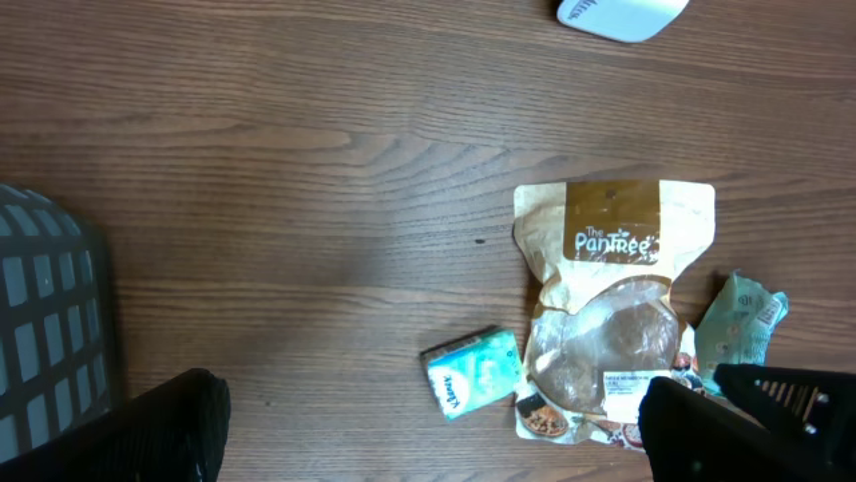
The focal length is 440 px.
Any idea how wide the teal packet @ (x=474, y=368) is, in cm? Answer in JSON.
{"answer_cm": 7.5}
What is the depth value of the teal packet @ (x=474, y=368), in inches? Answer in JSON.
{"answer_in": 13.7}
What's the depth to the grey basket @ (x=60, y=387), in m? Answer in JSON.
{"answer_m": 0.233}
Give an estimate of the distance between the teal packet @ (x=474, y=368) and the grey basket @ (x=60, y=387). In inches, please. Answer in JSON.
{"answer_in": 10.3}
